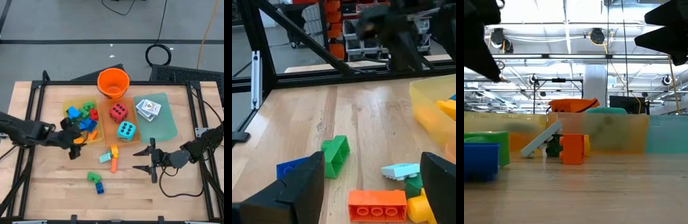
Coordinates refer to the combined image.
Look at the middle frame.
**Question:** For a two-finger grasp, how wide is the orange brick at (377, 205)?
**Answer:** Around 3.5 cm

**Question:** length the orange brick at (377, 205) please
**Answer:** Around 6.3 cm

**Question:** depth of the orange brick at (377, 205)
**Answer:** Around 23.7 cm

